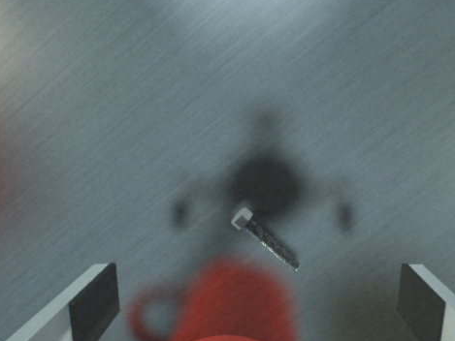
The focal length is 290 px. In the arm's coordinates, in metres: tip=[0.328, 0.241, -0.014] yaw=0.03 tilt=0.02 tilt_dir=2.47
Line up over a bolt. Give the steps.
Bolt: pixel (264, 238)
Going straight down, the gripper lands at: (261, 243)
Offset right in the picture ≈ 0.001 m
Offset up in the picture ≈ 0.005 m
Picture right, in the arm's axes = (cos(yaw), sin(yaw)) = (cos(0.03), sin(0.03)) = (1.000, 0.030)
Picture up, in the arm's axes = (-sin(yaw), cos(yaw)) = (-0.030, 1.000)
Move = offset right × picture right + offset up × picture up = 0.001 × (1.000, 0.030) + 0.005 × (-0.030, 1.000) = (0.001, 0.005) m
New position = tip + move = (0.328, 0.241) + (0.001, 0.005) = (0.329, 0.246) m
Length of the move = √(0.001² + 0.005²) = 0.005 m
Already lined up (within 0.02 m)? 0.005 < 0.02, so yes
